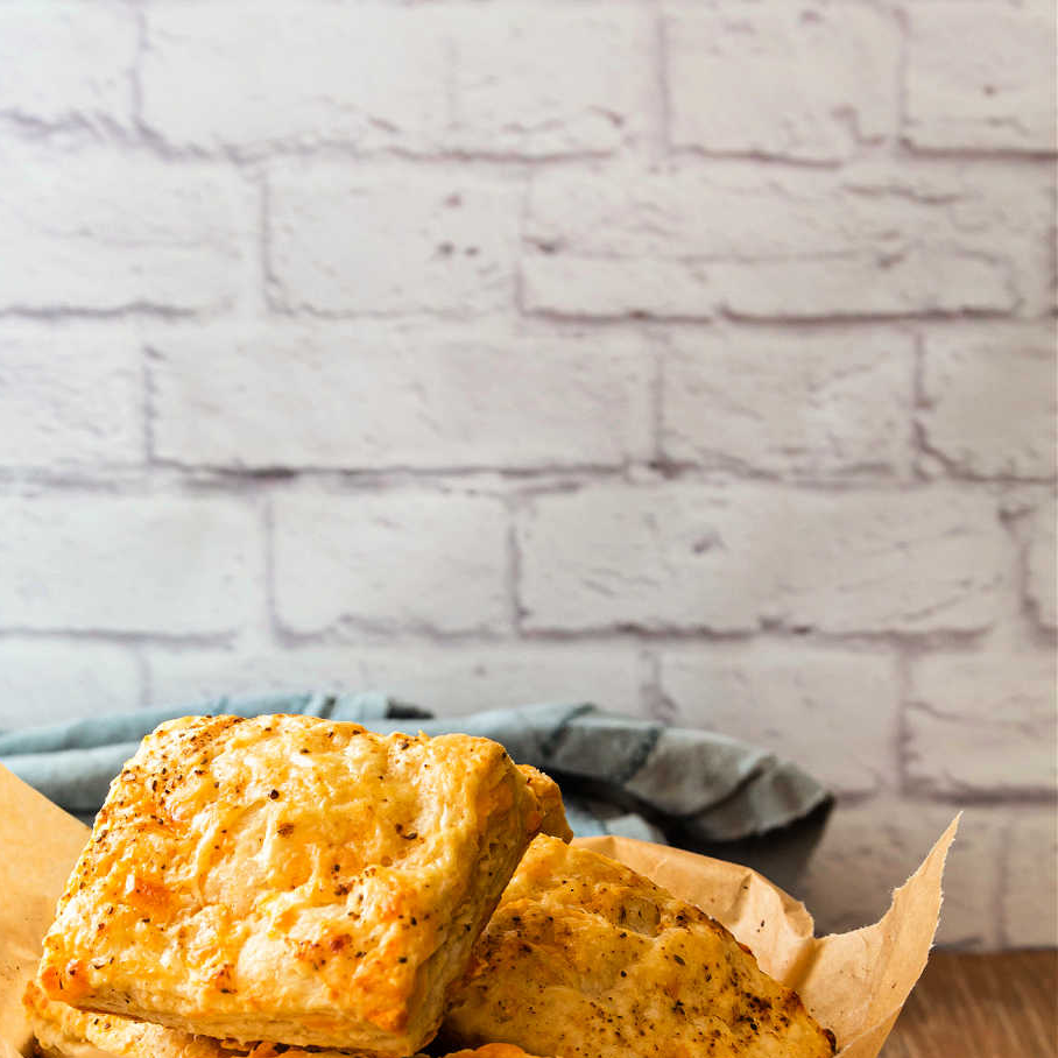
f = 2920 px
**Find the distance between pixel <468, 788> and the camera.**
approximately 515 millimeters

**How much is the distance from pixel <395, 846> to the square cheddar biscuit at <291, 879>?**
approximately 19 millimeters

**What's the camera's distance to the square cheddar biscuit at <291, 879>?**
approximately 508 millimeters

